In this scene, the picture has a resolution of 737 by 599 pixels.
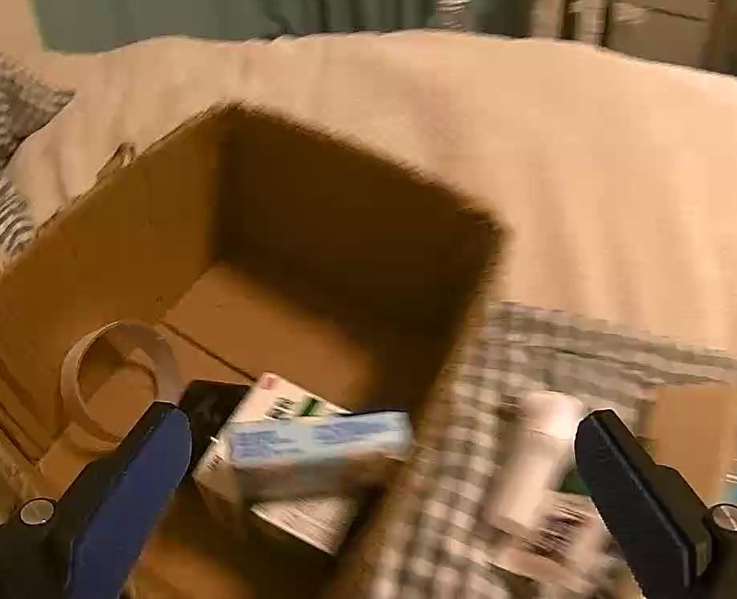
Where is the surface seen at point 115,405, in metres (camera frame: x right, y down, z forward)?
(-0.184, 0.079, 0.323)

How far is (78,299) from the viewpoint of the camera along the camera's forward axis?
275 mm

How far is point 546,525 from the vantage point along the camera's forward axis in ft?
0.915

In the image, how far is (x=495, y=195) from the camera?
0.441 m

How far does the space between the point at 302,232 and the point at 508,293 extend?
172 mm

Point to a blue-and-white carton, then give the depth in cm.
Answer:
(318,443), 19.7 cm

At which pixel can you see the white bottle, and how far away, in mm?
(535,455), 296 mm

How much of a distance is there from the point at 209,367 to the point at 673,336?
14.56 inches

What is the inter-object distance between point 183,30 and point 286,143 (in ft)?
4.637

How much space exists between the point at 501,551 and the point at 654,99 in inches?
20.70

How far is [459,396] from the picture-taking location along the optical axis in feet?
1.161

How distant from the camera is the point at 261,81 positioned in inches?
23.17

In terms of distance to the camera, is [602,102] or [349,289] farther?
[602,102]

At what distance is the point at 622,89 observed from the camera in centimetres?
50.0

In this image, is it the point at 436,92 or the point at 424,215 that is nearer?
the point at 424,215

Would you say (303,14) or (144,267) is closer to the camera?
(144,267)

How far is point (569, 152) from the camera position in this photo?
456 mm

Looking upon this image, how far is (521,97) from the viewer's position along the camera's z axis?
493 mm

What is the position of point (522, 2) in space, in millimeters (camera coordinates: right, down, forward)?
(663, -1282, 1798)
